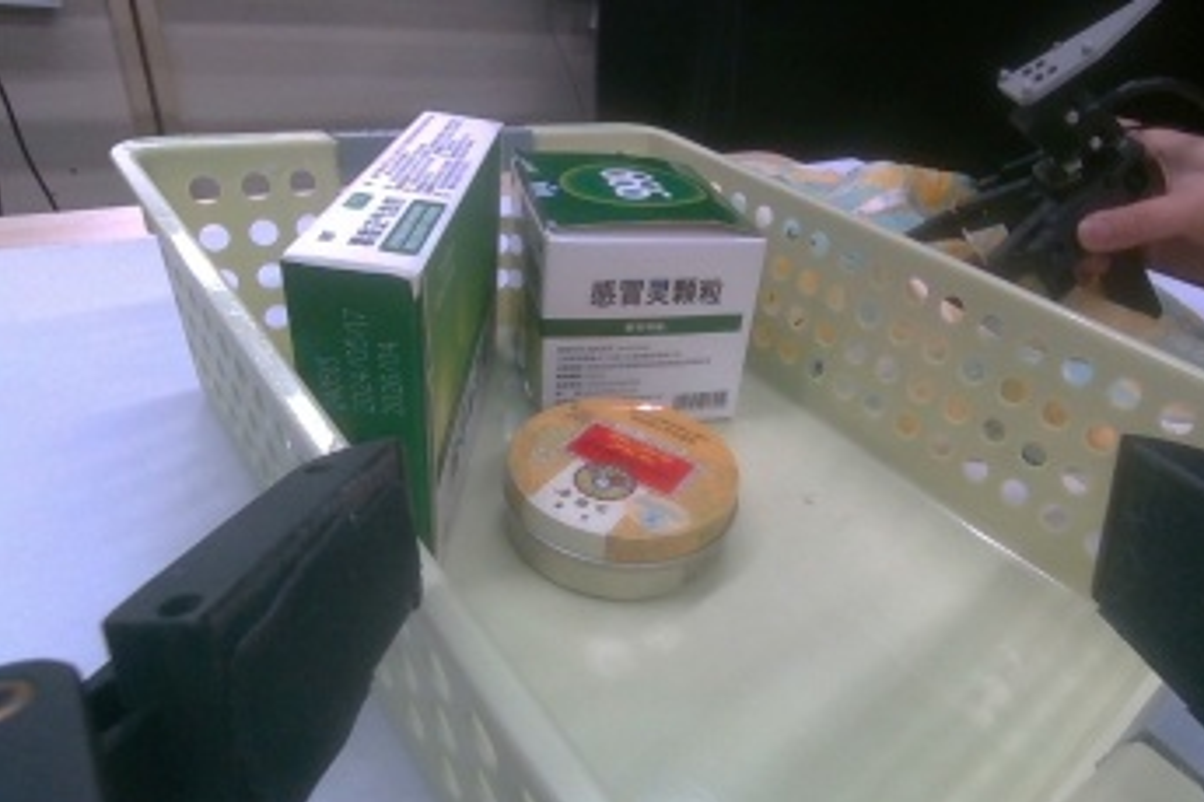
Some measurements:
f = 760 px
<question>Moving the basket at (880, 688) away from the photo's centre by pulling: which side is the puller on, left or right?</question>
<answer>right</answer>
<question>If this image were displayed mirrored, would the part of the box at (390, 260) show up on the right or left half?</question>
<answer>right</answer>
